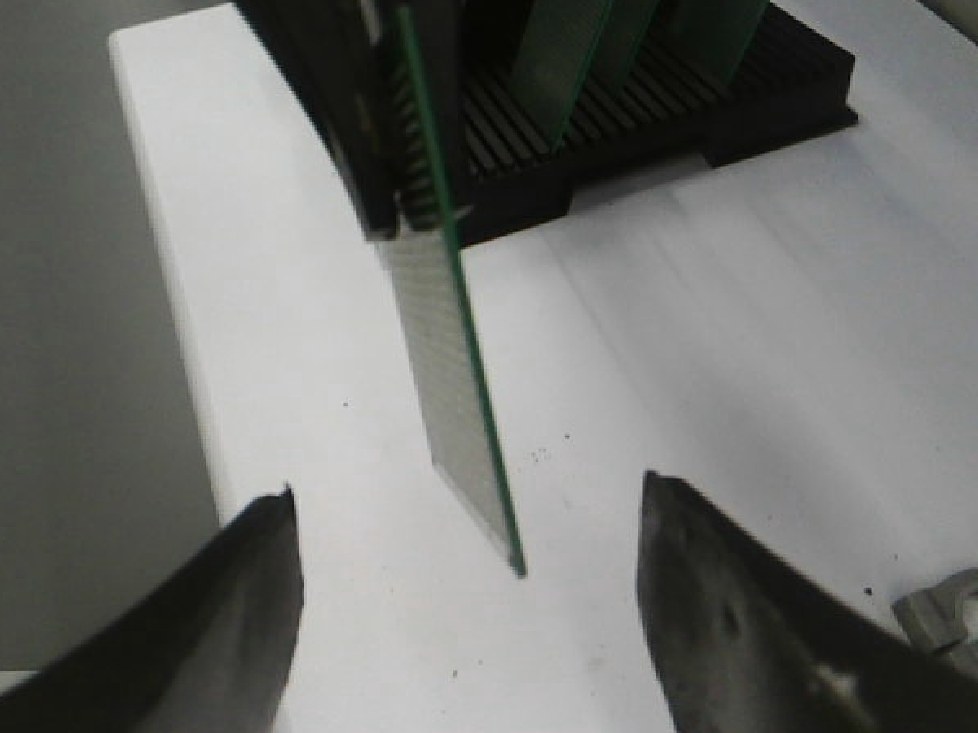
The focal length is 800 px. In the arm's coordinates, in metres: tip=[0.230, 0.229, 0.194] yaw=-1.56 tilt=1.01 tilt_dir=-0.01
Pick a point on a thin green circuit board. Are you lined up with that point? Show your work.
Thin green circuit board: at (572, 10)
Going straight down, the gripper lands: below the image
Offset right in the image ≈ 0.054 m
Offset up in the image ≈ 0.295 m
Image right, in the arm's axes = (cos(yaw), sin(yaw)) = (cos(-1.56), sin(-1.56)) = (0.011, -1.000)
Image up, in the arm's axes = (-sin(yaw), cos(yaw)) = (1.000, 0.011)
Move = offset right × image right + offset up × image up = 0.054 × (0.011, -1.000) + 0.295 × (1.000, 0.011) = (0.296, -0.051) m
Target = tip + move = (0.230, 0.229) + (0.296, -0.051) = (0.526, 0.178) m
Length of the move = √(0.296² + (-0.051)²) = 0.300 m
Lined up (within 0.02 m)? 0.300 ≥ 0.02, so no
